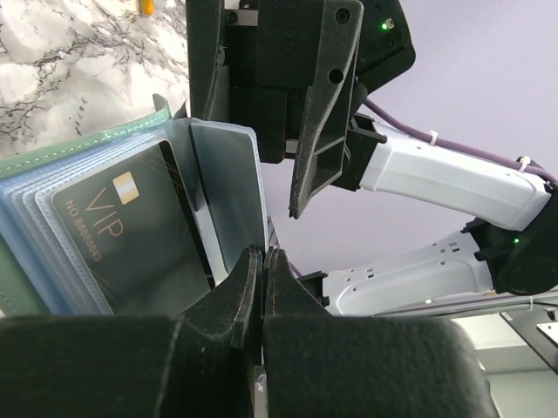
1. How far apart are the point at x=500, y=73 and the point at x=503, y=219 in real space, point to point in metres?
approximately 0.387 m
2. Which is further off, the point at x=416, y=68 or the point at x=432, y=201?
the point at x=416, y=68
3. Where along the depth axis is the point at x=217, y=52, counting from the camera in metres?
approximately 0.190 m
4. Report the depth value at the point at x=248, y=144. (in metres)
approximately 0.140 m
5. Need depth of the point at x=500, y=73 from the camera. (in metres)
approximately 0.587 m
